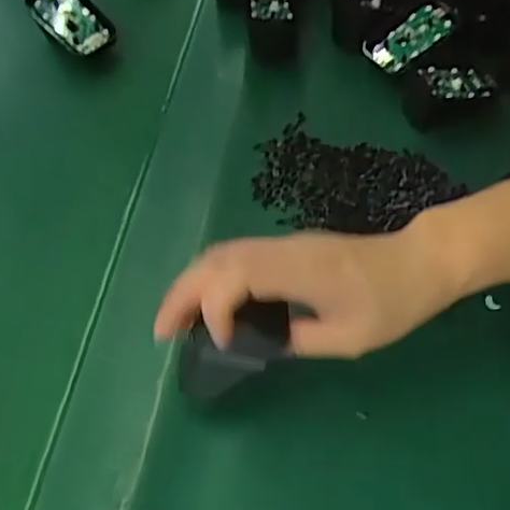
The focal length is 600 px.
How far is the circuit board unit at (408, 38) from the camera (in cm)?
46.6
